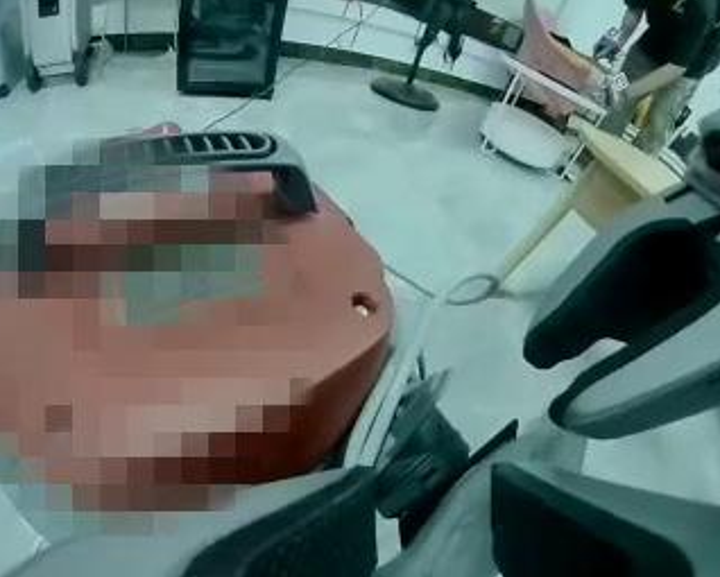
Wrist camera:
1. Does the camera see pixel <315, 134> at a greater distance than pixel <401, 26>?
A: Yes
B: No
B: No
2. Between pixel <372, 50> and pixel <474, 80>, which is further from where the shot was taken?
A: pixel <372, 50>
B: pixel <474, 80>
B: pixel <474, 80>
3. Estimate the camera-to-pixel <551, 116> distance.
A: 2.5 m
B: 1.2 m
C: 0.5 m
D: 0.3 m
A: 2.5 m
